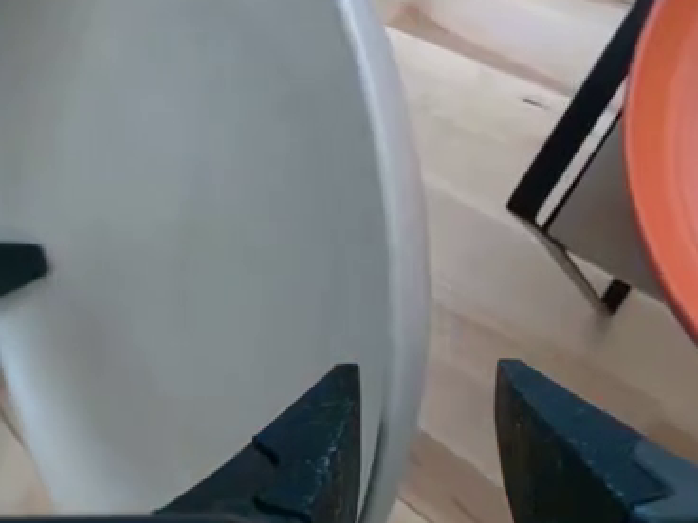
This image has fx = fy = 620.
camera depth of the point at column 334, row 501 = 7 centimeters
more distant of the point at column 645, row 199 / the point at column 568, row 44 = the point at column 568, row 44
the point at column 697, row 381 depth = 32 centimeters
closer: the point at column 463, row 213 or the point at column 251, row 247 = the point at column 251, row 247
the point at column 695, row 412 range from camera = 31 centimeters
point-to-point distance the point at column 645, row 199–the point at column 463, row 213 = 23 centimeters
